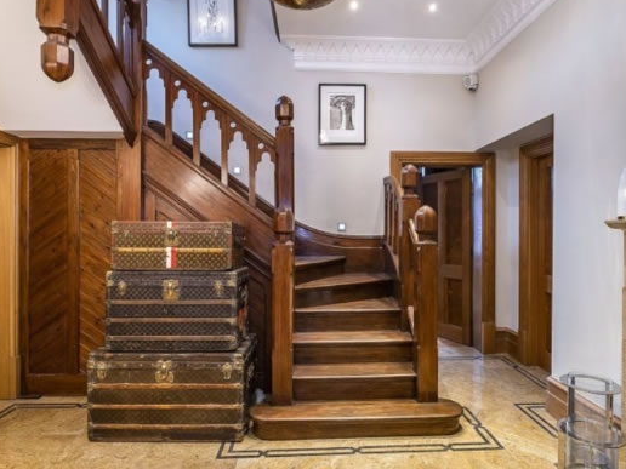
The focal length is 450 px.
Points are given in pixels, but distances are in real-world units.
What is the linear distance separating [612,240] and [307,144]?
2859 mm

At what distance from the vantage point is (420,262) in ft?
9.54

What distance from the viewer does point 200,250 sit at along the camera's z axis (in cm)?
290

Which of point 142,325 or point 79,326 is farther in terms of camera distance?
point 79,326

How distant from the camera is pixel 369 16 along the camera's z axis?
3931 mm

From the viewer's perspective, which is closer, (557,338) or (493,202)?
(557,338)

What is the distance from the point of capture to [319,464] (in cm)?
249

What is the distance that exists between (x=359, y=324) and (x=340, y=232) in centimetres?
131

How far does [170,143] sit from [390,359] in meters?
2.31

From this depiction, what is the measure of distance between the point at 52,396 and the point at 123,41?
274 cm

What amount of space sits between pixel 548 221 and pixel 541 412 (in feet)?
5.72

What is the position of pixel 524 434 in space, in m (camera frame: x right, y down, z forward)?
(1.35, 1.27, 2.78)

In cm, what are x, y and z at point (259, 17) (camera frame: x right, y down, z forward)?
(-54, -219, 451)

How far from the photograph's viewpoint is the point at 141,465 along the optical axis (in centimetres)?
255

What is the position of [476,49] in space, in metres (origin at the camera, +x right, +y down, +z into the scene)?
(1.60, -1.82, 4.27)

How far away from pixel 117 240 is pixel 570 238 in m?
2.96

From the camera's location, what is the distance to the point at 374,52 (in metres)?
4.38

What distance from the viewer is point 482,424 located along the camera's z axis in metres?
2.93

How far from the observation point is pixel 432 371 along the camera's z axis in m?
2.93

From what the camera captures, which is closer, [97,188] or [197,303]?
[197,303]

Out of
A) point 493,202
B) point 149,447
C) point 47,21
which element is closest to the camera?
point 47,21

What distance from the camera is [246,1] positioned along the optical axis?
4.53 meters

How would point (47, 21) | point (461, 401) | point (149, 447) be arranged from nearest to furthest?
point (47, 21) → point (149, 447) → point (461, 401)
